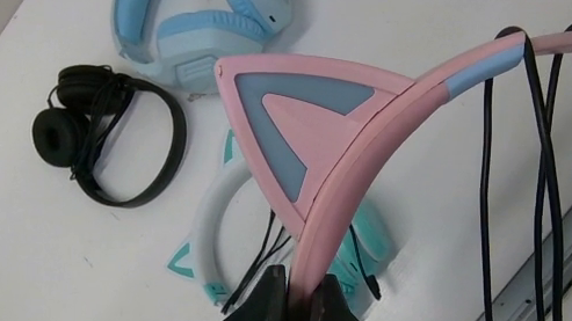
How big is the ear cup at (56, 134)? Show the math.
Physical size ≈ 6.7 cm
Endpoints: (48, 163), (65, 108)
Apparent size = √((65 − 48)² + (163 − 108)²) = 58 px
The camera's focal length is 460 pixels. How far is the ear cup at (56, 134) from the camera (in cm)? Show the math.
Depth = focal length × physical size ÷ apparent size = 460 × 6.7 ÷ 58 = 53.1 cm
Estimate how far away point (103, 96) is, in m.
0.502
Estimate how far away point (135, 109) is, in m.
0.540
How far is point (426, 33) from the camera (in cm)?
45.9
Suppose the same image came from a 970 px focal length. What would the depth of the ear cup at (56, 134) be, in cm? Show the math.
Depth = focal length × physical size ÷ apparent size = 970 × 6.7 ÷ 58 = 112.1 cm
